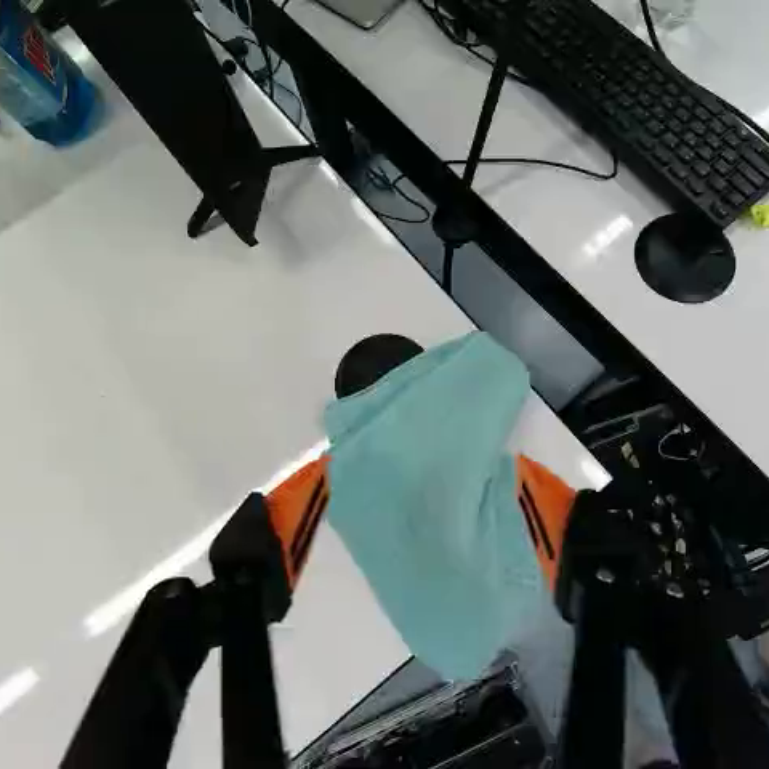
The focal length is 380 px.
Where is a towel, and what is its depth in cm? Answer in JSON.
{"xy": [436, 497], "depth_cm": 28.7}
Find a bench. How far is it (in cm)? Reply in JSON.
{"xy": [98, 401], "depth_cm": 34.5}
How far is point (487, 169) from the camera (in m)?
0.374
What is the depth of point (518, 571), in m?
0.297
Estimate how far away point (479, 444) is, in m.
0.281
